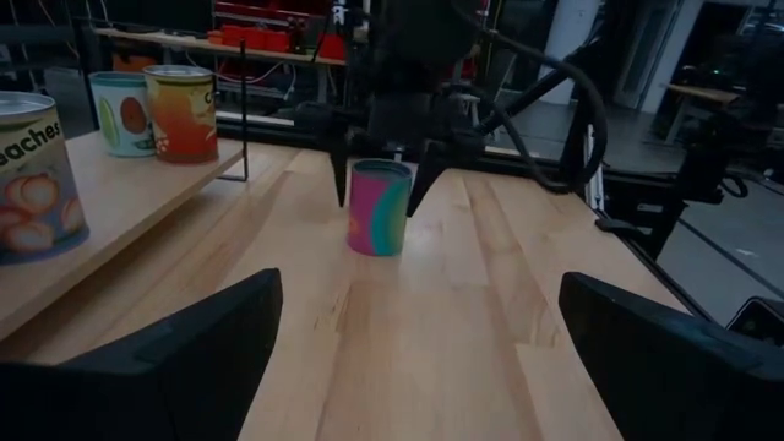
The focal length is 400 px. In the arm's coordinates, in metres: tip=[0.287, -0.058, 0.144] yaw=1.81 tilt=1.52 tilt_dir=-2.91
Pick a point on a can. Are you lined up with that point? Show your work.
Can: pixel (42, 214)
Going straight down, the gripper lands: below the image
Error right in the image ≈ -0.237 m
Error up in the image ≈ 0.148 m
Image right, in the arm's axes = (cos(yaw), sin(yaw)) = (cos(1.81), sin(1.81)) = (-0.237, 0.972)
Image up, in the arm's axes = (-sin(yaw), cos(yaw)) = (-0.972, -0.237)
Move = error right × image right + error up × image up = -0.237 × (-0.237, 0.972) + 0.148 × (-0.972, -0.237) = (-0.088, -0.265) m
Target = tip + move = (0.287, -0.058) + (-0.088, -0.265) = (0.199, -0.323) m
Distance to move = √((-0.088)² + (-0.265)²) = 0.279 m
Lined up (within 0.02 m)? 0.279 ≥ 0.02, so no
